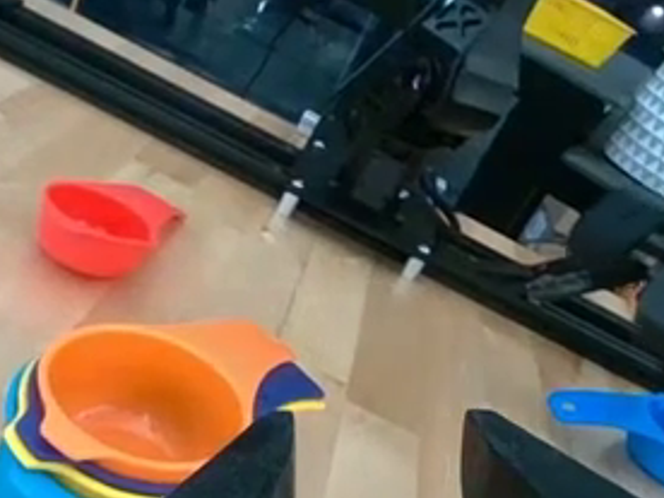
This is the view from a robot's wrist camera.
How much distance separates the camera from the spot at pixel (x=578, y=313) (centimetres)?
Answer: 64.7 cm
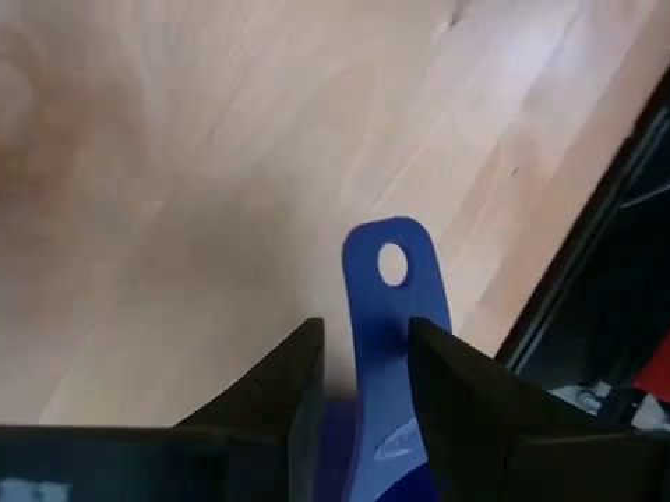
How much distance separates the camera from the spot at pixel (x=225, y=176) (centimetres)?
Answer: 11.6 cm
